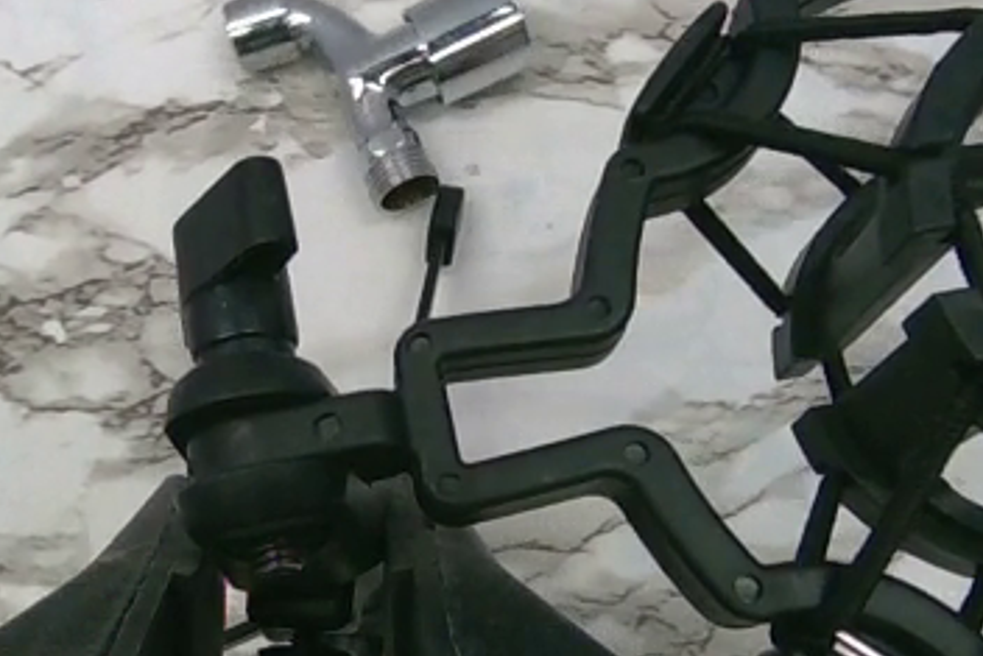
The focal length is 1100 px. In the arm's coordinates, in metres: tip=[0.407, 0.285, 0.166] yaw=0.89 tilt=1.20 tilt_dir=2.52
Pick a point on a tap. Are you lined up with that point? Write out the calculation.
Tap: at (453, 46)
Going straight down, the gripper lands at: (308, 505)
Error right in the image ≈ 0.017 m
Error up in the image ≈ 0.150 m
Image right, in the arm's axes = (cos(yaw), sin(yaw)) = (cos(0.89), sin(0.89)) = (0.629, 0.777)
Image up, in the arm's axes = (-sin(yaw), cos(yaw)) = (-0.777, 0.629)
Move = error right × image right + error up × image up = 0.017 × (0.629, 0.777) + 0.150 × (-0.777, 0.629) = (-0.106, 0.108) m
Target = tip + move = (0.407, 0.285) + (-0.106, 0.108) = (0.301, 0.393) m
Distance to move = √((-0.106)² + 0.108²) = 0.151 m
Lined up (within 0.02 m)? 0.151 ≥ 0.02, so no
